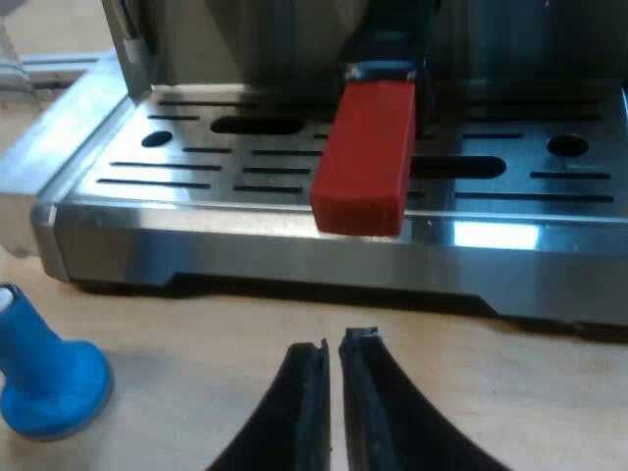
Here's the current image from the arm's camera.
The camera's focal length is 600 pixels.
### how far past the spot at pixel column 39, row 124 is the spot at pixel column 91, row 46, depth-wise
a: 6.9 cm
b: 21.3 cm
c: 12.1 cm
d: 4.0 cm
b

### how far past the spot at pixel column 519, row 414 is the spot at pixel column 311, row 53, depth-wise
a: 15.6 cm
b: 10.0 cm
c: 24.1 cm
b

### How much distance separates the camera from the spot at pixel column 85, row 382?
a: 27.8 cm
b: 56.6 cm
a

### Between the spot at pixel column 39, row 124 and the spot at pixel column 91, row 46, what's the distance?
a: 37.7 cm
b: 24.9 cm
b

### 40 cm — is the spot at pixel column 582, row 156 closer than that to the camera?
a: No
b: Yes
b

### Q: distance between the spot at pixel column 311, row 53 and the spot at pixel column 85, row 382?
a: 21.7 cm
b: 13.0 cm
a

